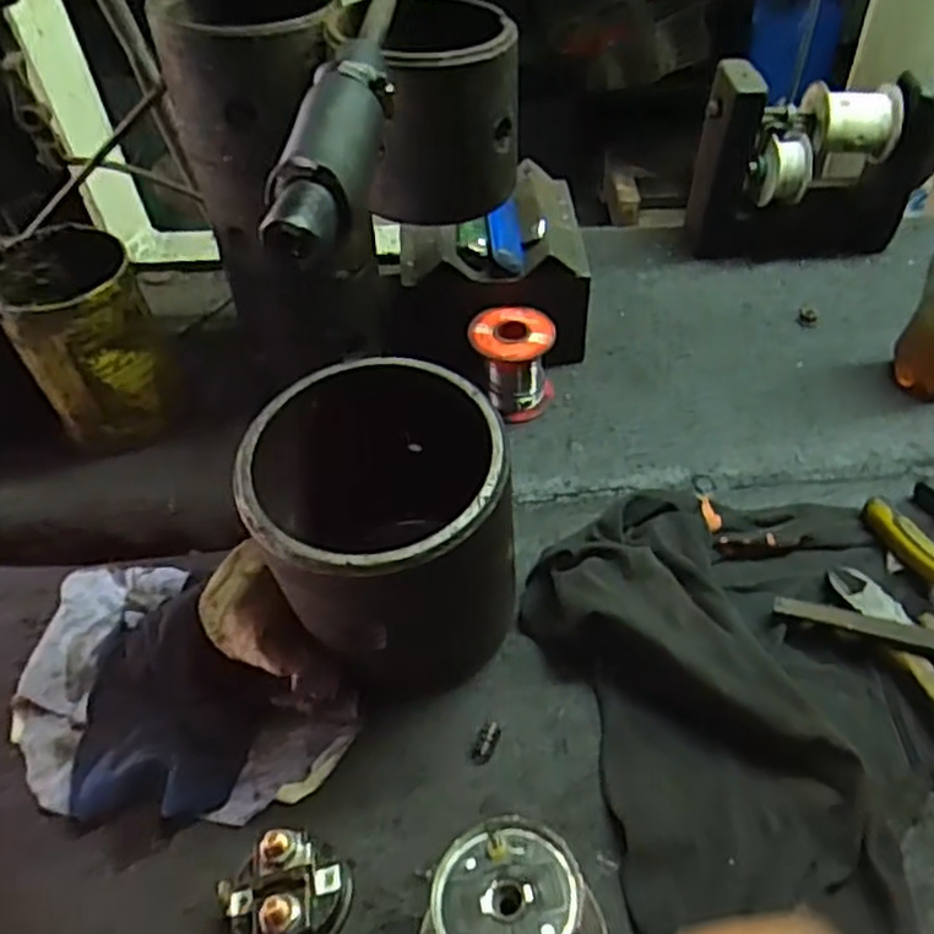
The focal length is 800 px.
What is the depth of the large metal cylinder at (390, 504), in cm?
37.9
